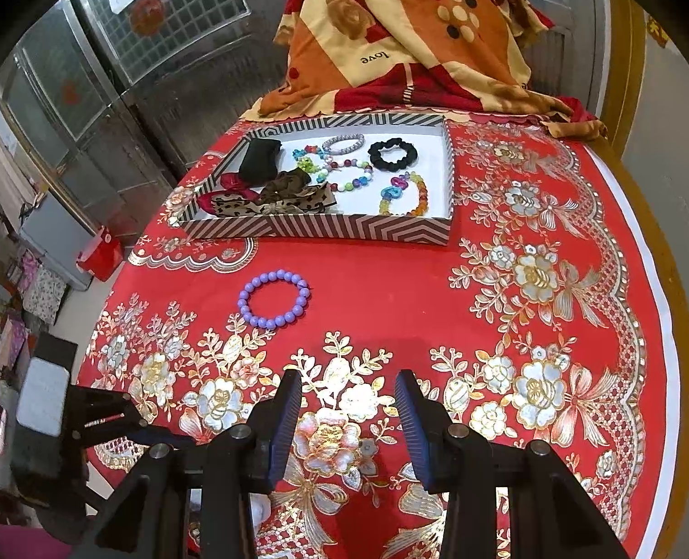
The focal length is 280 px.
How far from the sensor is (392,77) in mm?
456

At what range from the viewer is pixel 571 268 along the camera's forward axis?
213mm

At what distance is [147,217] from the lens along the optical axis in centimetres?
145.6

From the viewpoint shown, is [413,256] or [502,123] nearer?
[413,256]

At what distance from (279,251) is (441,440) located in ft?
0.844

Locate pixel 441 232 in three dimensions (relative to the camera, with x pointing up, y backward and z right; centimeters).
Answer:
(4.3, -24.1, 8.6)

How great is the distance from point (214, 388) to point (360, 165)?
0.308 meters

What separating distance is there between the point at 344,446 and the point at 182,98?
1188mm

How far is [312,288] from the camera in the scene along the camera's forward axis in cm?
26.0

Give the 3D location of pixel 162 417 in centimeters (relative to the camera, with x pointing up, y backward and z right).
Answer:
(-13.4, -21.4, -18.5)

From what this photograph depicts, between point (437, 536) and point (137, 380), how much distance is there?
0.335m

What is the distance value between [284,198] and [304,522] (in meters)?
0.313

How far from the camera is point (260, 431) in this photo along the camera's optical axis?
0.076m

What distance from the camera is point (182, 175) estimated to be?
1.139 m

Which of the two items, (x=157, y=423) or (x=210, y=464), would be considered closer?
(x=210, y=464)

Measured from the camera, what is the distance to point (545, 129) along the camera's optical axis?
35.2cm

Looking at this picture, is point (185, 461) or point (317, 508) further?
point (317, 508)

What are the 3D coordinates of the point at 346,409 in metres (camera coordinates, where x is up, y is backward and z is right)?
(-0.096, -0.193, 0.001)

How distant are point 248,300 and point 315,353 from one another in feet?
0.302

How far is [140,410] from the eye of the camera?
22.3 cm

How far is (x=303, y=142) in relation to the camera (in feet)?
1.392

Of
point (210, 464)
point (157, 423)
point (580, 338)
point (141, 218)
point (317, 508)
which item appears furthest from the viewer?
point (141, 218)

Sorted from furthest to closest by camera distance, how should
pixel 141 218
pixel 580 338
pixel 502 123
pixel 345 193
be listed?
pixel 141 218 → pixel 502 123 → pixel 345 193 → pixel 580 338
